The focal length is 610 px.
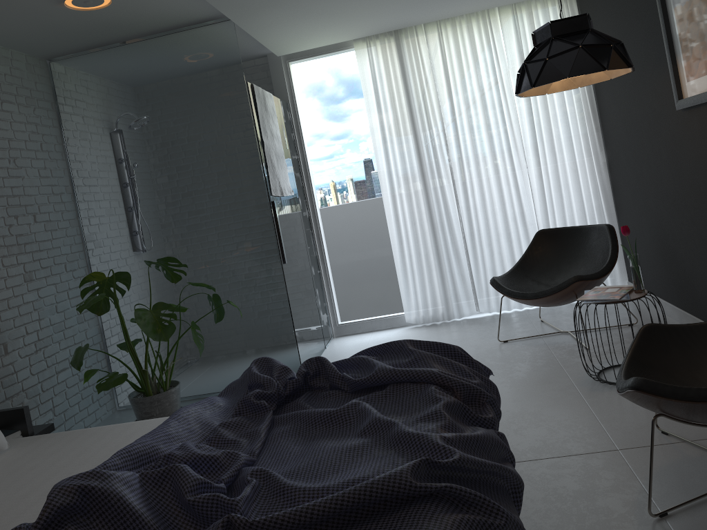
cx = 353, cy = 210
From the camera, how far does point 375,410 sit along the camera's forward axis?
5.82 feet

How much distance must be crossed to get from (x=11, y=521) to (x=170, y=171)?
271cm

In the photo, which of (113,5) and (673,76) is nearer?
(673,76)

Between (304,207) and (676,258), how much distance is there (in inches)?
111

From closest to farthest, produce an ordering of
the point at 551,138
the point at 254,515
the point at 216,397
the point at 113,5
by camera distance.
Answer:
the point at 254,515
the point at 216,397
the point at 113,5
the point at 551,138

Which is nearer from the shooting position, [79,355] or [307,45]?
[79,355]

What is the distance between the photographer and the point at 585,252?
433 cm

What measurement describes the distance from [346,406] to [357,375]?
288 millimetres

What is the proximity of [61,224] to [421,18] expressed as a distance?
3.08m

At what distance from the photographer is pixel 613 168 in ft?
15.8

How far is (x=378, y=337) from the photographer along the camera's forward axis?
507cm

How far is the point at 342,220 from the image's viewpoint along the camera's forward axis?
5381mm

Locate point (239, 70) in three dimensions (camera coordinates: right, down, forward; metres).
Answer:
(-0.77, -0.96, 4.15)

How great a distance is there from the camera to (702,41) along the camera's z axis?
9.66 ft

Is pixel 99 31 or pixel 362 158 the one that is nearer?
pixel 99 31

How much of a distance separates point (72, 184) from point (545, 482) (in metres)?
3.61

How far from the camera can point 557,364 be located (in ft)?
11.9

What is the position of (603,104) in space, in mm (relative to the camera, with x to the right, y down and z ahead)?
(1950, -829, 4765)

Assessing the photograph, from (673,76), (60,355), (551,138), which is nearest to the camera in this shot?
(673,76)

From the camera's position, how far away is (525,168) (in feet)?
16.5

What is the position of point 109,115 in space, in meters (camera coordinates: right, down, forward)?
(-1.72, -0.67, 4.29)

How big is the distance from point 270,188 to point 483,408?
2657mm

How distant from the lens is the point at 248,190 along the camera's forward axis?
165 inches
